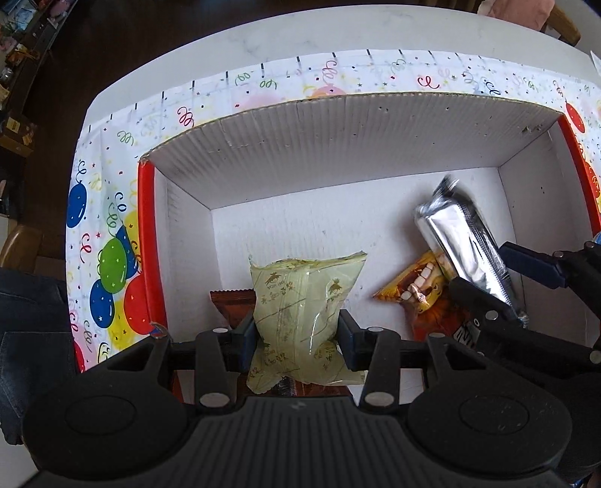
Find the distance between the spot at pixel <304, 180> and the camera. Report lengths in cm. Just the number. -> 20.5
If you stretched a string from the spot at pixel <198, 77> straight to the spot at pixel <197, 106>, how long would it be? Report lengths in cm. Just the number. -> 4.4
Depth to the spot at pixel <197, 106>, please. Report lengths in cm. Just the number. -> 24.7
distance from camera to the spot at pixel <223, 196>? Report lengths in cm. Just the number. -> 20.8
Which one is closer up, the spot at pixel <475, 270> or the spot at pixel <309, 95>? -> spot at pixel <475, 270>
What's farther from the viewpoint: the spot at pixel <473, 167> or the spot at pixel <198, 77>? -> spot at pixel <198, 77>
